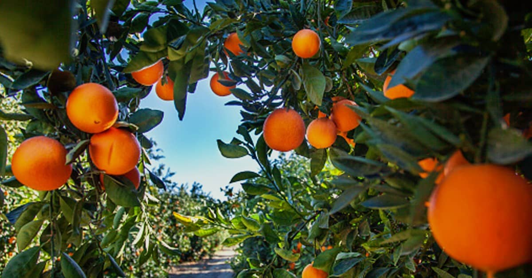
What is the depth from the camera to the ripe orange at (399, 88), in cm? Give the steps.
Edge pixels: (389, 73), (411, 96)
Actual size across the line of sight ≈ 4.9 cm
Size in the image = √((411 - 389)² + (96 - 73)²) = 32 px
Focal length ≈ 350 px
Distance from the camera = focal length × actual size / size in the image = 350 × 4.9 / 32 = 53.6 cm
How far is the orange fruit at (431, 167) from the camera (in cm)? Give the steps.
Edge pixels: (418, 174), (443, 174)
Actual size across the line of sight ≈ 3.2 cm
Size in the image = 443 - 418 = 25 px
Distance from the camera = focal length × actual size / size in the image = 350 × 3.2 / 25 = 44.8 cm
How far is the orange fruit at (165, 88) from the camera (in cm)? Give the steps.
Edge pixels: (167, 76), (167, 101)
Actual size across the line of sight ≈ 8.7 cm
Size in the image = 101 - 76 = 25 px
Distance from the camera = focal length × actual size / size in the image = 350 × 8.7 / 25 = 121.8 cm
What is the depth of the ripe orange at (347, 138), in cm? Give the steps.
Edge pixels: (337, 132), (354, 146)
Actual size across the line of sight ≈ 7.6 cm
Size in the image = √((354 - 337)² + (146 - 132)²) = 22 px
Distance from the camera = focal length × actual size / size in the image = 350 × 7.6 / 22 = 120.9 cm
